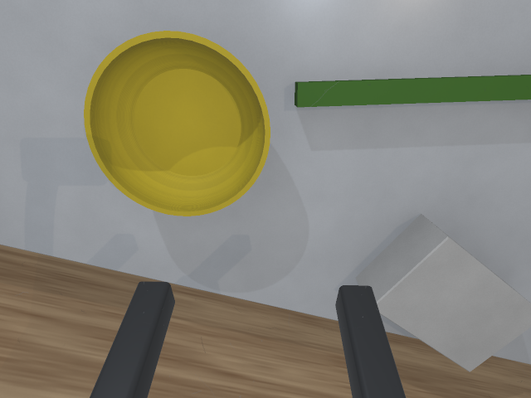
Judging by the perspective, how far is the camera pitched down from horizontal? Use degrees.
67
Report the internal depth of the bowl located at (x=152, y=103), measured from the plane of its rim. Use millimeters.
24
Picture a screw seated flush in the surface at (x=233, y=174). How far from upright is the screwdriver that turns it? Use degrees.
52
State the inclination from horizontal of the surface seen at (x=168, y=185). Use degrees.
50
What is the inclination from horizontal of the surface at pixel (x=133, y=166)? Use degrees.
55
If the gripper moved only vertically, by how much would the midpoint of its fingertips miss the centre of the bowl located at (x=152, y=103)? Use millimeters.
62
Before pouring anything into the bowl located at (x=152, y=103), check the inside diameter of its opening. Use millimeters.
84
